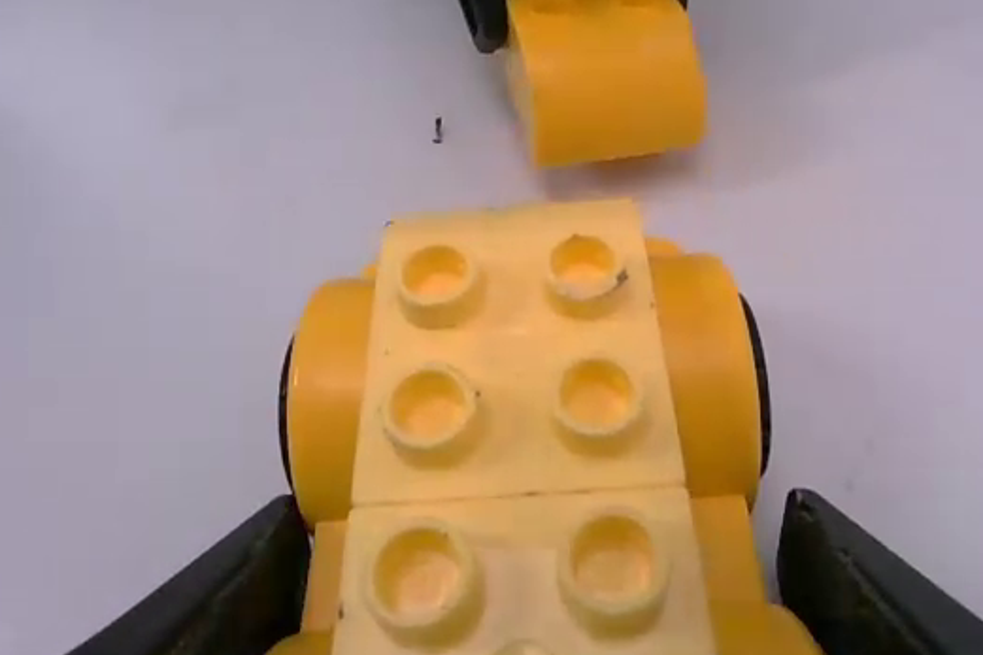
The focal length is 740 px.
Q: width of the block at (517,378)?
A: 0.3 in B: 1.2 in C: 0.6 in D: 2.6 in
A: B
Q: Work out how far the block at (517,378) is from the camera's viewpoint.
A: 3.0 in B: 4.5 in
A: A
